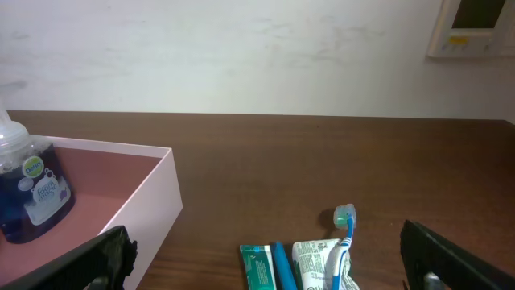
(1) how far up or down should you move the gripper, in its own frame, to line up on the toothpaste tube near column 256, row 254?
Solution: Down by 14.9 cm.
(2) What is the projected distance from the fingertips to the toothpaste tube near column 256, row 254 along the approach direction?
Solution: Approximately 13.1 cm.
